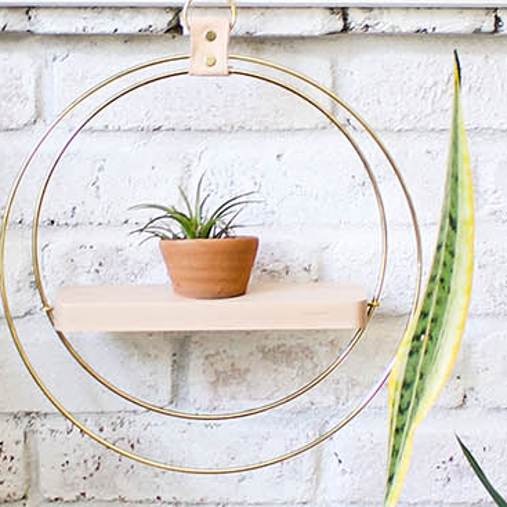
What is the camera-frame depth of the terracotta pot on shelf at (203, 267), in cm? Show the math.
Edge pixels: (159, 250), (258, 247)
Actual size across the view ≈ 6.0 cm
Size in the image = √((258 - 159)² + (250 - 247)²) = 99 px
Focal length ≈ 1680 px
Depth = focal length × actual size / size in the image = 1680 × 6.0 / 99 = 101.8 cm
